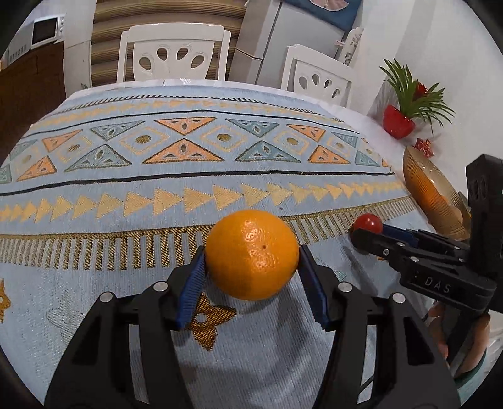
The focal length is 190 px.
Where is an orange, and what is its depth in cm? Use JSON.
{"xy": [252, 249], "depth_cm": 9.6}
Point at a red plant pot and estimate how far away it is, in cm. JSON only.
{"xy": [397, 124], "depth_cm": 57.7}
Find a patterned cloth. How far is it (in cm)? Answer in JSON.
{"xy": [114, 188], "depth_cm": 14.5}
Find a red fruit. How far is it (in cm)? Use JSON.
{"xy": [369, 222], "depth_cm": 15.7}
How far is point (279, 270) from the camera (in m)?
0.100
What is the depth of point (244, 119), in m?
0.275
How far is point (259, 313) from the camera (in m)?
0.114
